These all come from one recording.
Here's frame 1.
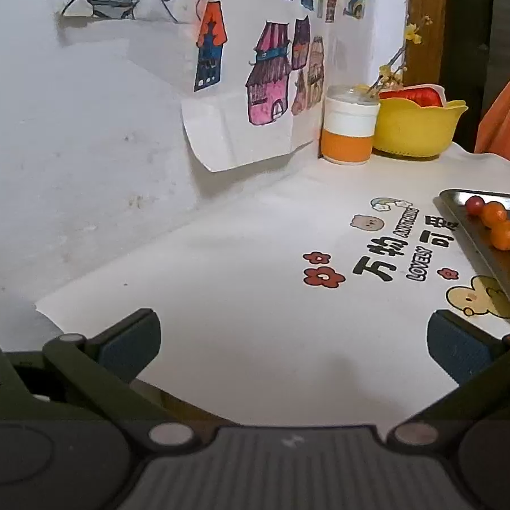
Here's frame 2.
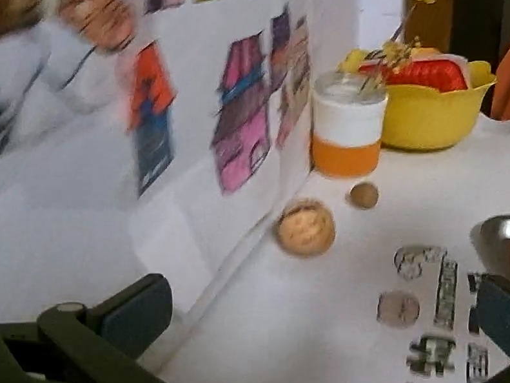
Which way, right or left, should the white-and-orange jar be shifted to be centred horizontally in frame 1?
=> Left.
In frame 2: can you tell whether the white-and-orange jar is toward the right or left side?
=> Right.
